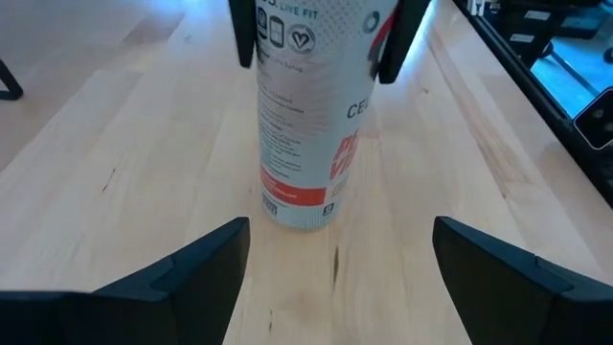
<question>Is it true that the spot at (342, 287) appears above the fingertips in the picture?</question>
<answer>no</answer>
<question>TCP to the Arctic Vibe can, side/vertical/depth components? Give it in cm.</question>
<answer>left 0.6 / up 6.4 / forward 1.8</answer>
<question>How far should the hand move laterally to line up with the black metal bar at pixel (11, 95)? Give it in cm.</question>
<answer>left 26.7</answer>
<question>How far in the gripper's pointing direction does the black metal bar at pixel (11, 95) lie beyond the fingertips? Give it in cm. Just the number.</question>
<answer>17.5</answer>
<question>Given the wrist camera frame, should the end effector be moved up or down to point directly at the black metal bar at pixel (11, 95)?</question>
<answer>up</answer>
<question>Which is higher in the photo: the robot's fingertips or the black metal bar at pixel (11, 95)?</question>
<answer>the black metal bar at pixel (11, 95)</answer>
